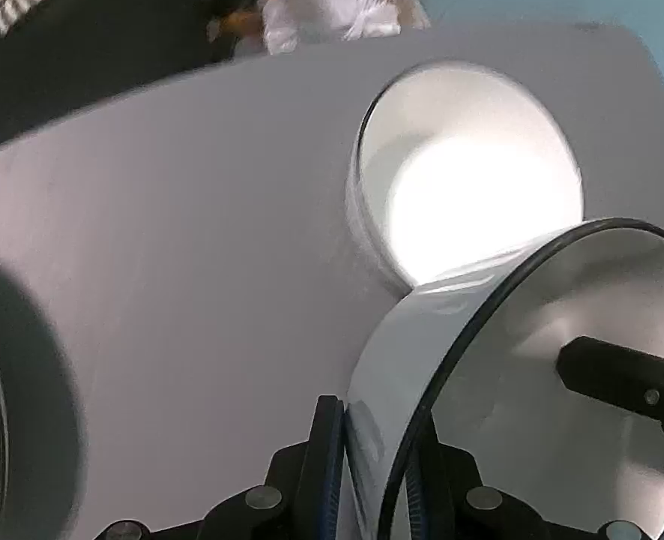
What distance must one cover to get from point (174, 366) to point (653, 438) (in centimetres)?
18.2

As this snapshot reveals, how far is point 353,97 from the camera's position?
0.224 meters

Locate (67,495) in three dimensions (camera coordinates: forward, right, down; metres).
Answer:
(0.162, -0.120, 0.096)

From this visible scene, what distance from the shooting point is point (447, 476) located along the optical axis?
7.5 cm

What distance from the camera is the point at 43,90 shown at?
38.6cm

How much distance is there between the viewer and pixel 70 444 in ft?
0.546

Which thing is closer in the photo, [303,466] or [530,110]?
[303,466]

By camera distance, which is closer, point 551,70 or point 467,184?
point 467,184

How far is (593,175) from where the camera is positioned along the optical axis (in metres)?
0.260

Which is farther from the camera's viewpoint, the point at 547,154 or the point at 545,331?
the point at 547,154

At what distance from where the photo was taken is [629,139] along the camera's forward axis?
0.908 feet

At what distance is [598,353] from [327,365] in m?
0.119

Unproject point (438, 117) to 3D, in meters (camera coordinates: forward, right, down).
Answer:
(0.207, 0.050, -0.073)

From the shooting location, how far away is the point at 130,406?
0.579 feet

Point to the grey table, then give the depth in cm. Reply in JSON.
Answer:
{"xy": [184, 272], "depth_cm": 19.1}

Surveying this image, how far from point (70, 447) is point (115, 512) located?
3.4 cm

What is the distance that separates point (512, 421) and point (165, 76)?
1.461 ft

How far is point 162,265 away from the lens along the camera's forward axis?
18.9 cm
